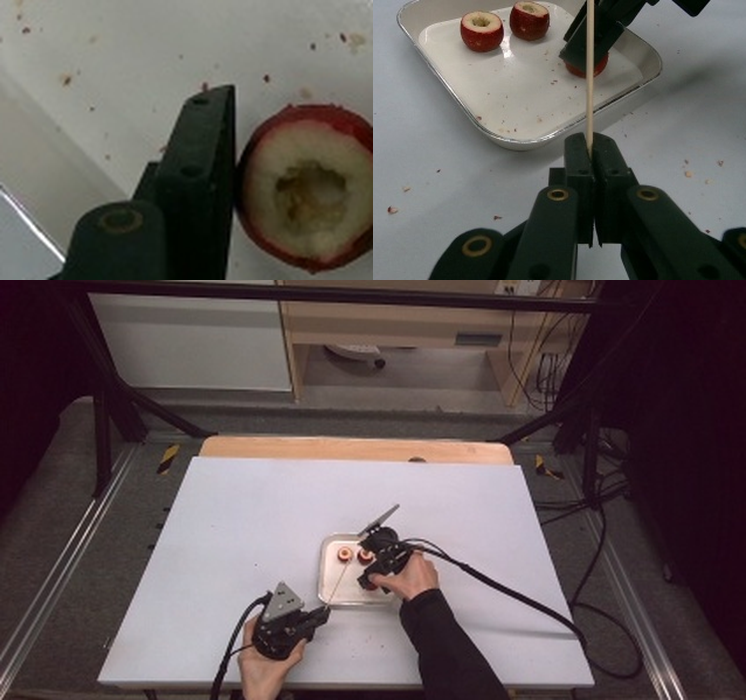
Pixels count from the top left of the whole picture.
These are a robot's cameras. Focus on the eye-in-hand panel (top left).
Of the two, the point at (276, 83) and the cored red fruit @ (316, 188), which one is farther back?
Answer: point at (276, 83)
camera to the point at (119, 28) distance pls
(in mm)
Answer: 129
Depth ordering question: the point at (189, 276) in front of the point at (246, 188) relative to the camera?
Answer: Yes.
